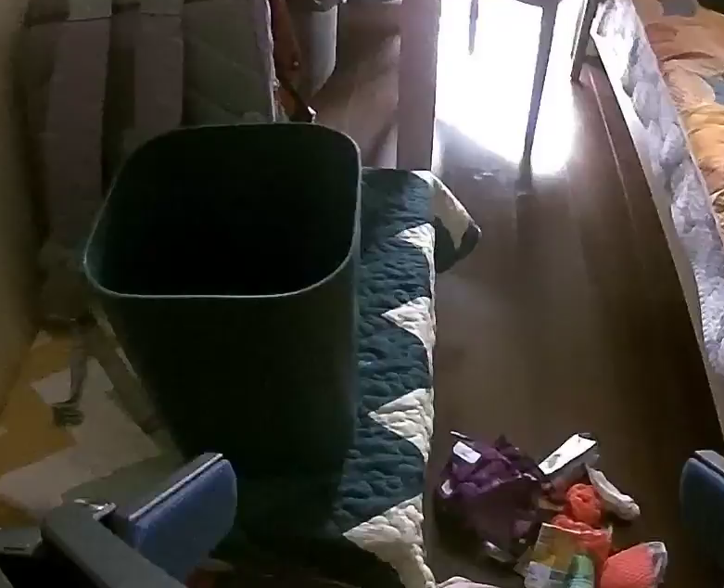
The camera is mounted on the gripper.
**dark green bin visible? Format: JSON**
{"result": true}

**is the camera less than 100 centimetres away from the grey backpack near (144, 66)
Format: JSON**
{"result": true}

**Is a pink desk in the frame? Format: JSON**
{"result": false}

